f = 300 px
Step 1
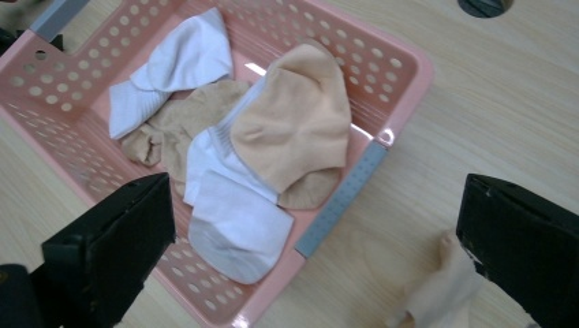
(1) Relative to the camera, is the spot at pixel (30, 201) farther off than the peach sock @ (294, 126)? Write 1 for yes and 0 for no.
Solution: 1
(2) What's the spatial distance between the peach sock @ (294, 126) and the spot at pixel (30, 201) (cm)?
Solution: approximately 28.4 cm
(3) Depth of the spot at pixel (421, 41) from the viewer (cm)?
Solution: approximately 28.0 cm
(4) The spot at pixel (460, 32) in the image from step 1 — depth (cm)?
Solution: approximately 27.6 cm
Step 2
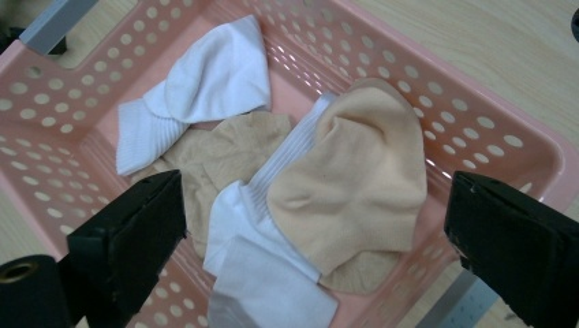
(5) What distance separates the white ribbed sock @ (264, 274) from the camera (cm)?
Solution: approximately 19.9 cm
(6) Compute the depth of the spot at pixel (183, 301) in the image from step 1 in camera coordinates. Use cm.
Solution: approximately 16.8 cm
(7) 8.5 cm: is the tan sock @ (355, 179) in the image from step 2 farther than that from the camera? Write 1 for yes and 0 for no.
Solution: 1
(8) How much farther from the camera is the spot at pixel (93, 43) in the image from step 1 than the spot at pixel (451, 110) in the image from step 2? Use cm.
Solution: 12.7 cm
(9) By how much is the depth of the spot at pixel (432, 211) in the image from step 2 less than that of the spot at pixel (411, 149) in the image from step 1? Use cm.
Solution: 4.9 cm
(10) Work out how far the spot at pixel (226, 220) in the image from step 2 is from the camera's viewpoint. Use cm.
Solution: approximately 20.4 cm
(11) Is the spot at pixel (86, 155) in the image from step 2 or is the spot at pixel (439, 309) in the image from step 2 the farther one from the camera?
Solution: the spot at pixel (86, 155) in the image from step 2
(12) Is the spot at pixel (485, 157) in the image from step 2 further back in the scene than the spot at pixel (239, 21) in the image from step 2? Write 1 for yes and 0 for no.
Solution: 0
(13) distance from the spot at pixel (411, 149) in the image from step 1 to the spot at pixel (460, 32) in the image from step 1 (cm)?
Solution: approximately 12.6 cm
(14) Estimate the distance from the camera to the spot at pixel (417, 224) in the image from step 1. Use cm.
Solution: approximately 23.8 cm
